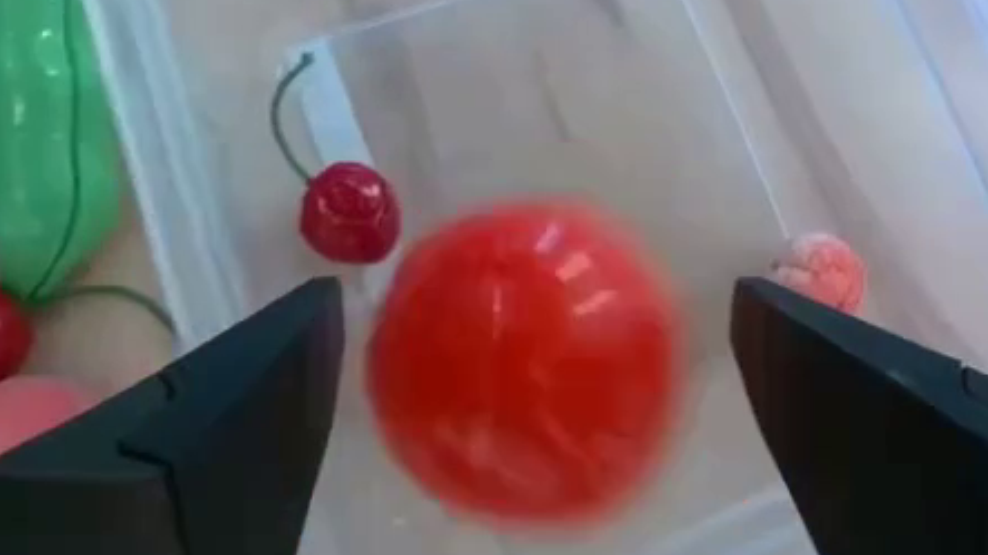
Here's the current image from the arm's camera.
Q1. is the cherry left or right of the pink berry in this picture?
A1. Left.

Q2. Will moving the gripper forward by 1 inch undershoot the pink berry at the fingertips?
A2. Yes.

